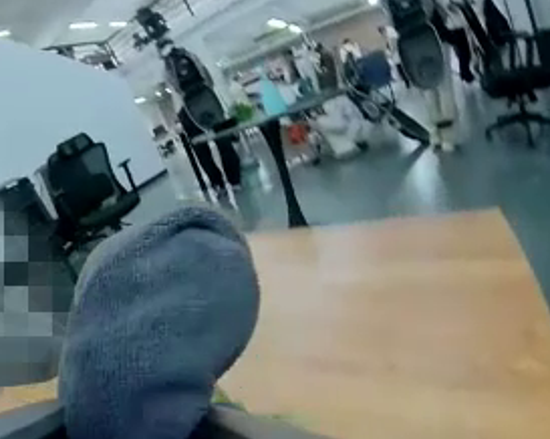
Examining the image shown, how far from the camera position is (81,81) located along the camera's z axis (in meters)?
4.26

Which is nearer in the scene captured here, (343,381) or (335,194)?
(343,381)

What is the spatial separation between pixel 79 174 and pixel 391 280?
2648mm

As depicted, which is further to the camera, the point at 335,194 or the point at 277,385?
the point at 335,194

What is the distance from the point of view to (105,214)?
2104 millimetres

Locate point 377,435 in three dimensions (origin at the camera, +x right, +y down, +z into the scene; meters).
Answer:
(0.150, 0.259, 0.355)

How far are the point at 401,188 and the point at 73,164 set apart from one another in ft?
8.79

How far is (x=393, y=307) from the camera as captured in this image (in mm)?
564

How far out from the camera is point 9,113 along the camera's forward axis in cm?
280.7

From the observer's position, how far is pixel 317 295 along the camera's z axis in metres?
0.65

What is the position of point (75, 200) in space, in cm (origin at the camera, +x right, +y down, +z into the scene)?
(-163.1, -20.1, 218.1)

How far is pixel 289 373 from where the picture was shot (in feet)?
1.55

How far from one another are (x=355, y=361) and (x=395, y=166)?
94.43 inches

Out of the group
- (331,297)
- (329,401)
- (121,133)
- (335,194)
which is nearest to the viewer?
(329,401)

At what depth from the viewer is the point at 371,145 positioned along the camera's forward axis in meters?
3.24

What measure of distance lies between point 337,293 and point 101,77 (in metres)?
5.92

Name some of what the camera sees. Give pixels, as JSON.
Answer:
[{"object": "cloth", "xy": [154, 329]}]

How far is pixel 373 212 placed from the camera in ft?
6.76
